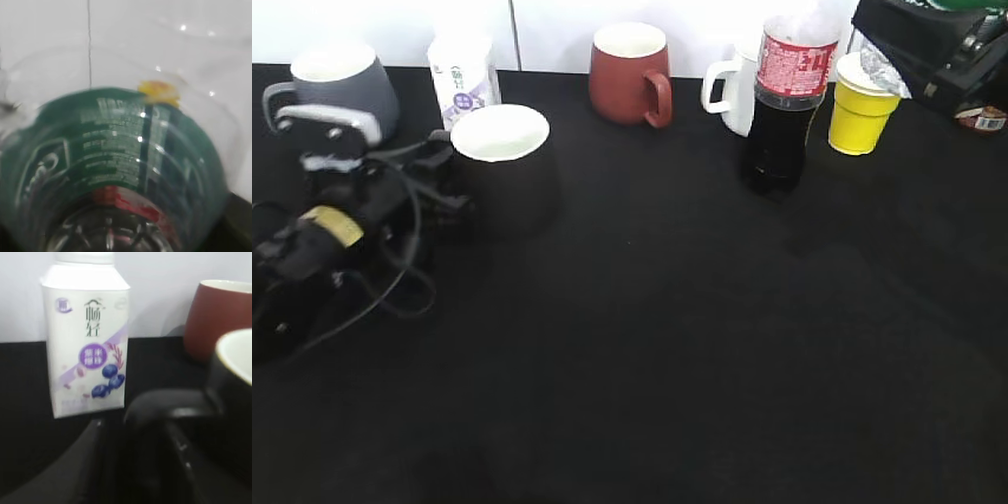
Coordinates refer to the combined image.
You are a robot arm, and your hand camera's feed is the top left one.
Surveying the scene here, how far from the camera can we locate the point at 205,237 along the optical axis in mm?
78

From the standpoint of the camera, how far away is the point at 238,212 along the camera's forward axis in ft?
0.24

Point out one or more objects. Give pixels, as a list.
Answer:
- dark green label (112, 179)

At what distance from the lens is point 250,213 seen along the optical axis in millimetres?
73

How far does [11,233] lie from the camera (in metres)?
0.07
